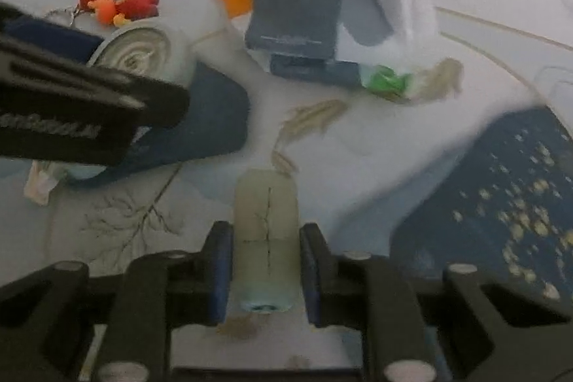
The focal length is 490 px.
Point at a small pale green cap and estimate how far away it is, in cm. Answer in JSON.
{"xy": [264, 241], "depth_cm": 13.4}
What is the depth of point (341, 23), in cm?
20.2
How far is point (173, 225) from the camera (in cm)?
19.2
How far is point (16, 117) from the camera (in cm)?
10.1
